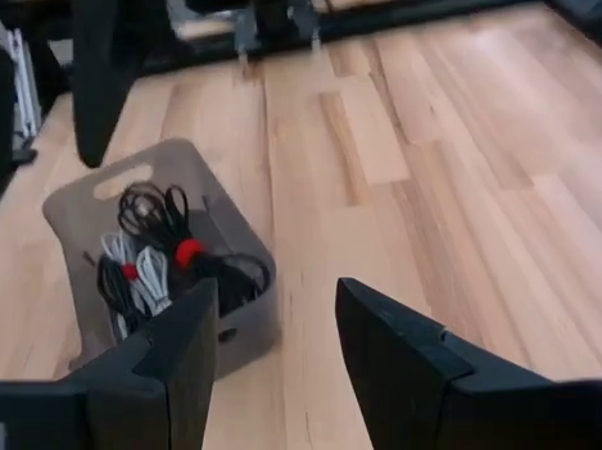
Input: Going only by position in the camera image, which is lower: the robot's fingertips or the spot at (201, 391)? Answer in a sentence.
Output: In the camera image, the spot at (201, 391) appears lower than the robot's fingertips.
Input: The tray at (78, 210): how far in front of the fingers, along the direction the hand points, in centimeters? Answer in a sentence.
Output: The remaining forward travel before the fingers are even with the tray at (78, 210) is 25.3 cm.
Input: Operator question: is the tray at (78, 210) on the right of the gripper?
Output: no
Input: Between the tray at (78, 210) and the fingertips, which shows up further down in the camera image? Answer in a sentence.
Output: The fingertips are further down in the camera image.
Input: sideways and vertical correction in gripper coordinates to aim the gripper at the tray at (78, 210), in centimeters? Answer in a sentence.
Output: The alignment correction needed for the tray at (78, 210) in the gripper's frame is 15.8 cm left and 6.3 cm down.
